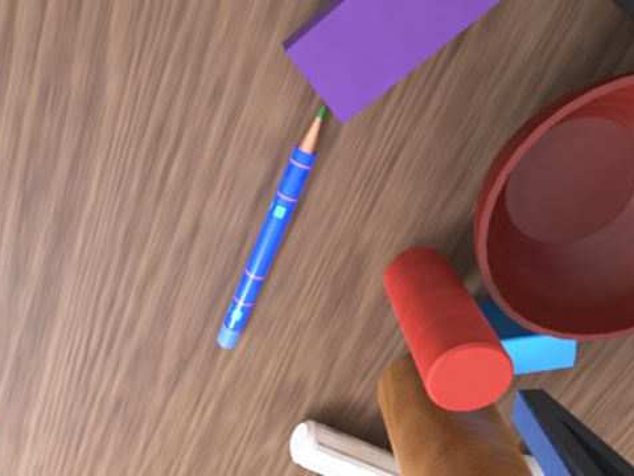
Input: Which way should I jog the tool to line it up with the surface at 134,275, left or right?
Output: left
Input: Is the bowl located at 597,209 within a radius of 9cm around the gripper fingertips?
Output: No
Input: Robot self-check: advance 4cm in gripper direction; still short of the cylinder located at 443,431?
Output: Yes
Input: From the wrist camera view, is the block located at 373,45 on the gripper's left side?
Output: No
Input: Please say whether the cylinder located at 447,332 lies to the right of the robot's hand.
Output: Yes
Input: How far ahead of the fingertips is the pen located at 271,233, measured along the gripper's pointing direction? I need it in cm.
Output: 13.3
